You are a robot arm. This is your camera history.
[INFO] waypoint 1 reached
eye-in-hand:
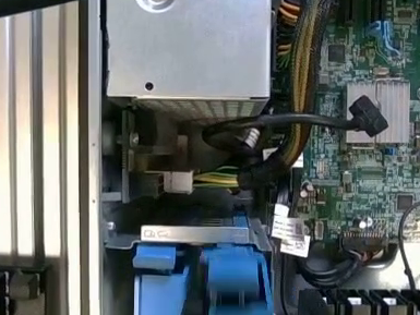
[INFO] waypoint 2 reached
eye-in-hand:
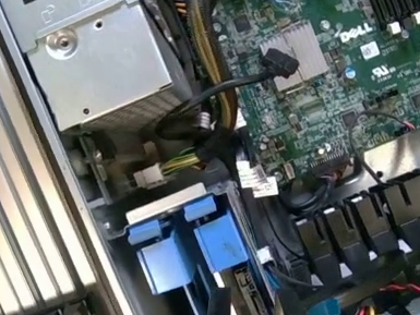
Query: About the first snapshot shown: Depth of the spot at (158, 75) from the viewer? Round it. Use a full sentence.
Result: Relative to the camera, the spot at (158, 75) sits at a depth of 17 centimeters.
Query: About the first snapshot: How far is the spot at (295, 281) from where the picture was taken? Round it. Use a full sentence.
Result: In camera coordinates, the spot at (295, 281) has a depth of 31 centimeters.
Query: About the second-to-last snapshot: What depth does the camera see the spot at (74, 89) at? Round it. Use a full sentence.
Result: Seen from the camera, the spot at (74, 89) lies at a depth of 34 centimeters.
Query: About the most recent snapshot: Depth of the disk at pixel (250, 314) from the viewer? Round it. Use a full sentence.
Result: The range from the camera to the disk at pixel (250, 314) is 23 centimeters.
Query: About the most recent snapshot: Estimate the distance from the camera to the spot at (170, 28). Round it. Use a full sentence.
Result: The depth at the spot at (170, 28) is 35 centimeters.
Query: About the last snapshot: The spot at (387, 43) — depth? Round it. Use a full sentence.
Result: The distance between the camera and the spot at (387, 43) comes out to 35 centimeters.
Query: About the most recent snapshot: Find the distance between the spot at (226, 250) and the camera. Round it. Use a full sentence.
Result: The depth of the spot at (226, 250) is 22 centimeters.
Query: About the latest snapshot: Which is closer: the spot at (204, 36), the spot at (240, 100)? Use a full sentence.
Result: Between the spot at (204, 36) and the spot at (240, 100), the lens is nearest to the spot at (204, 36).
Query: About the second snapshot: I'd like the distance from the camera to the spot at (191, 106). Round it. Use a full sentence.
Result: The spot at (191, 106) lies at roughly 28 centimeters from the camera.
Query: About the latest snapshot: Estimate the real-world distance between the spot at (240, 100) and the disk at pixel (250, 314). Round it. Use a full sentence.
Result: From the spot at (240, 100) to the disk at pixel (250, 314) it is 19 centimeters.
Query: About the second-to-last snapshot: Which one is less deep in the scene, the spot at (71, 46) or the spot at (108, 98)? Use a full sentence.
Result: Looking at the spot at (71, 46) and the spot at (108, 98), what sits nearer the lens is the spot at (108, 98).
